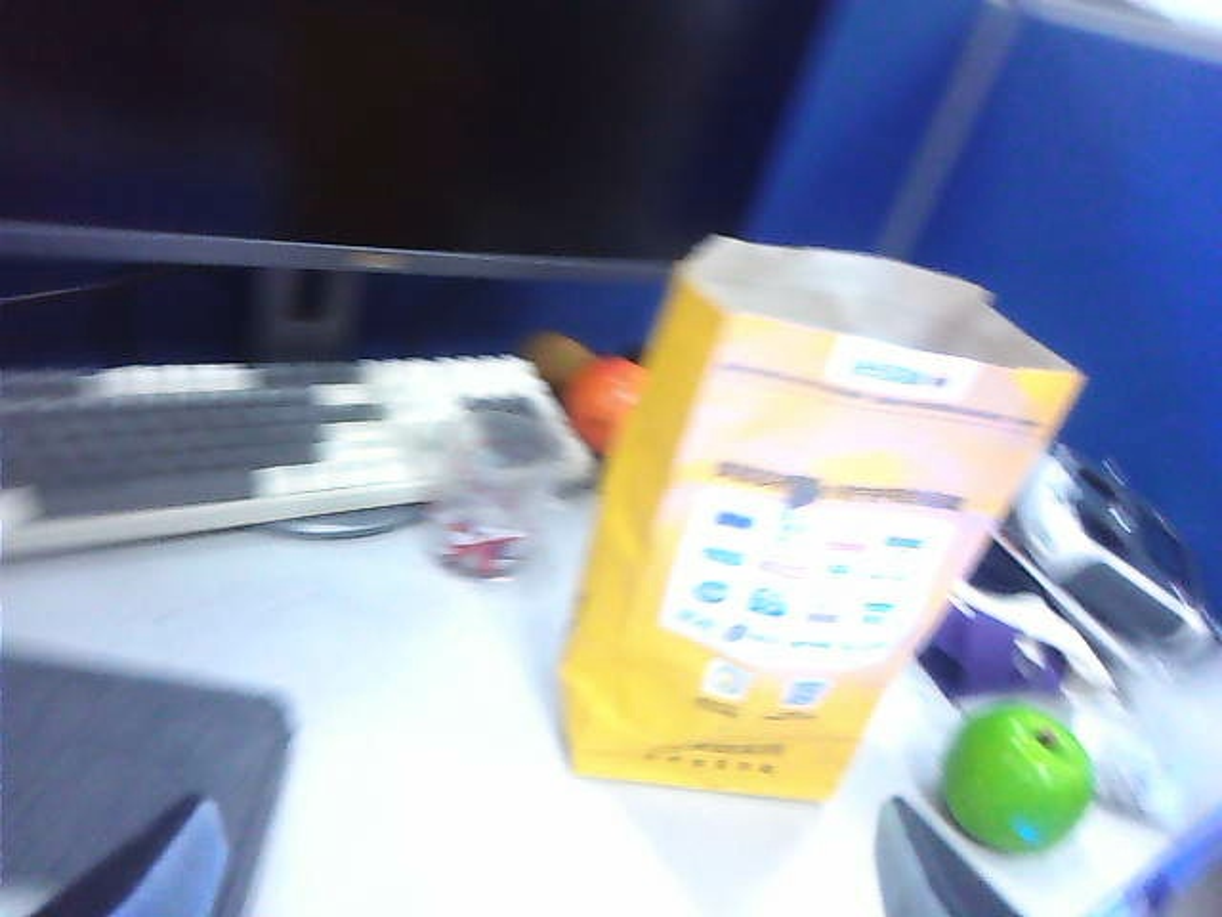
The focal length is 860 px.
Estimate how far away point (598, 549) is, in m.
0.416
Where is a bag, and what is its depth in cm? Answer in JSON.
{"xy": [812, 554], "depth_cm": 37.6}
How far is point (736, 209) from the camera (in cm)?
67.5
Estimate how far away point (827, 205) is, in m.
0.877
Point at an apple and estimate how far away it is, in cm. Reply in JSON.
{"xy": [1020, 772], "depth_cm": 46.9}
